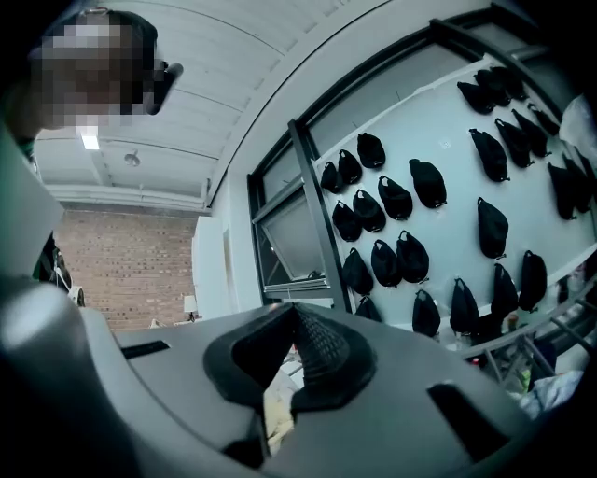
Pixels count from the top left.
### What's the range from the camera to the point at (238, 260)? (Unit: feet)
I'd say 4.5 ft.

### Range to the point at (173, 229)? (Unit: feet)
I'd say 6.2 ft.

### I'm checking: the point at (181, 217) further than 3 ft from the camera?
Yes.

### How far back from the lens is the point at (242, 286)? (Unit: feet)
Looks like 4.3 ft.

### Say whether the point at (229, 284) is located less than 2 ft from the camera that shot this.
No.

